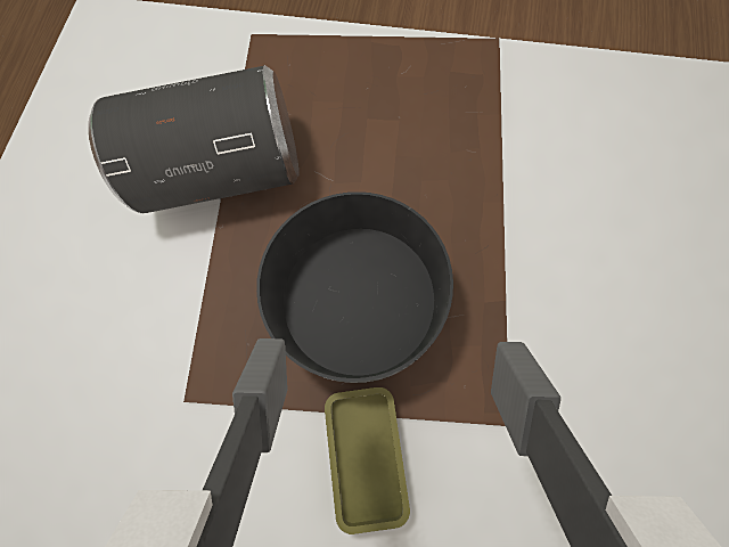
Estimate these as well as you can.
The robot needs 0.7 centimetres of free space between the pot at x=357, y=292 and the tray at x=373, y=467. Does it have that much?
No
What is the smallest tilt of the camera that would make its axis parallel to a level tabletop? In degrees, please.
73°
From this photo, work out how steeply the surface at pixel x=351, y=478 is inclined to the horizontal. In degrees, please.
0°
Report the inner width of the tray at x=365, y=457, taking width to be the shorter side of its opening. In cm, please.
3.4 centimetres
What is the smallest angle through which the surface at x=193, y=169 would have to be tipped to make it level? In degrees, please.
59°
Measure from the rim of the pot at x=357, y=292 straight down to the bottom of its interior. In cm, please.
4.2 centimetres
